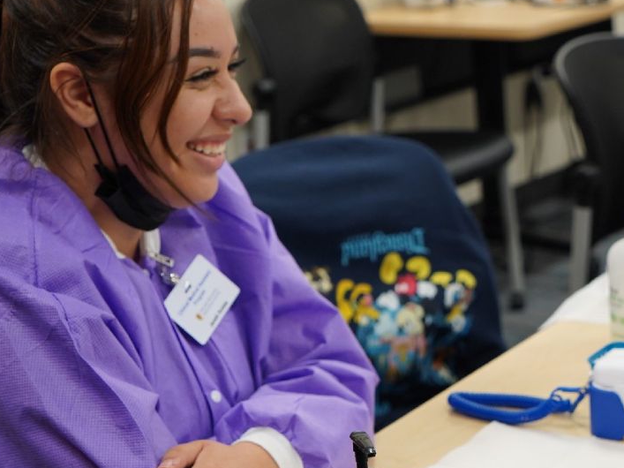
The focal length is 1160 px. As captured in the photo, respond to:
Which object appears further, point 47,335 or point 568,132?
point 568,132

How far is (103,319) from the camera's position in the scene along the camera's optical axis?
45.8 inches

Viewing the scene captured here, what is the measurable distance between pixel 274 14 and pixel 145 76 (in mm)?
2438

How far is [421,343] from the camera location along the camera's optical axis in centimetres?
187

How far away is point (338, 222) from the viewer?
1.88 meters

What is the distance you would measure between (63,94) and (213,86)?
0.16 m

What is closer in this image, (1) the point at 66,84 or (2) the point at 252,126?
(1) the point at 66,84

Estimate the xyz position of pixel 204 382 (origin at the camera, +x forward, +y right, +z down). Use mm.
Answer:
(1306, -120, 166)

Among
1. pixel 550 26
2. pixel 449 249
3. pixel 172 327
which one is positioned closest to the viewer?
pixel 172 327

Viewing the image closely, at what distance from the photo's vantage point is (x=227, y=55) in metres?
1.29

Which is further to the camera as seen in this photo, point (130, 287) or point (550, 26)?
point (550, 26)

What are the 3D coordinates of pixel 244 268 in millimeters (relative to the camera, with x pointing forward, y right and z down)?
(1427, -83, 43)

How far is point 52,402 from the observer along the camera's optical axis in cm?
109

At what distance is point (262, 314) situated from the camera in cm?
141

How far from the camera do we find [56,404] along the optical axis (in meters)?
1.09

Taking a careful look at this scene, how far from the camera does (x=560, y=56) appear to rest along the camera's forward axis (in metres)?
2.66

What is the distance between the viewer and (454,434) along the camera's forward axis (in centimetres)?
133

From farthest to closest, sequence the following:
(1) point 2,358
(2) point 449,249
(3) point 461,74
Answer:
(3) point 461,74
(2) point 449,249
(1) point 2,358

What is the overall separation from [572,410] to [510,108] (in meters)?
3.52

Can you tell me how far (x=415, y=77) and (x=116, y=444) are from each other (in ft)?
10.9

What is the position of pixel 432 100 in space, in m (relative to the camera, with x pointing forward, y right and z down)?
(4.39, 0.46, -0.51)

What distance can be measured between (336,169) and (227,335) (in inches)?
23.6

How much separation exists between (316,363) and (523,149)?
358 centimetres
